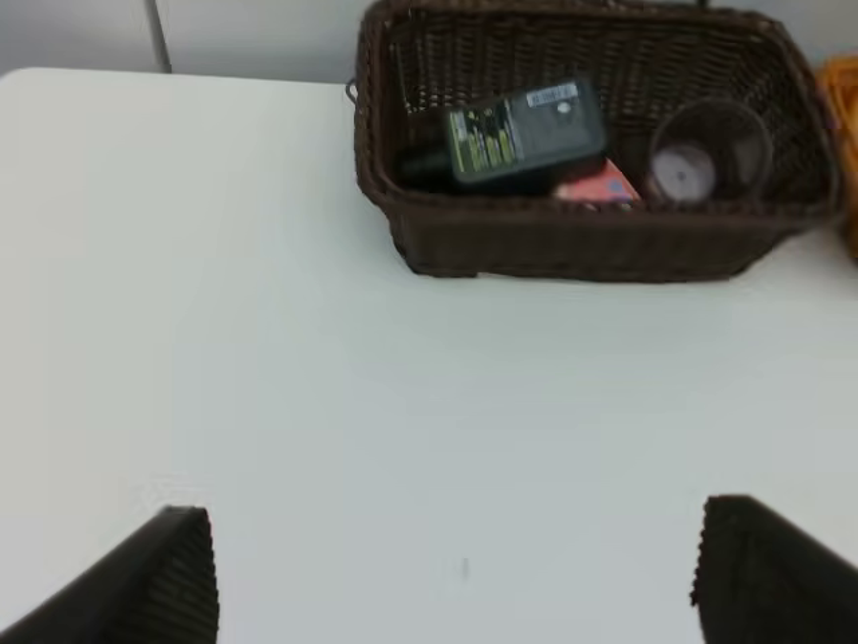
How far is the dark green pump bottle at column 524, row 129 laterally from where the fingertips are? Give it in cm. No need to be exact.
6 cm right.
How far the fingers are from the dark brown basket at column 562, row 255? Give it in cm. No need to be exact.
41 cm.
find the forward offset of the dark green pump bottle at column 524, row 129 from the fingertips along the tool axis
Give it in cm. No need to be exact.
44 cm.
